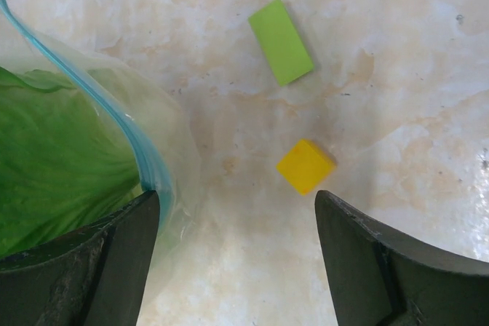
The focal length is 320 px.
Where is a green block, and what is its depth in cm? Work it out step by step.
Pixel: (289, 60)
Edge pixels: (263, 50), (297, 33)
Span in pixels = sqrt((297 - 263)**2 + (50 - 33)**2) = 38 px
Real span ~ 2.4 cm
Depth = focal length * real span / span in pixels = 320 * 2.4 / 38 = 20.2 cm
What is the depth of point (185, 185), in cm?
24.5
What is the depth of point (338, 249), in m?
0.113
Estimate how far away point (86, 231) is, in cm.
9.3
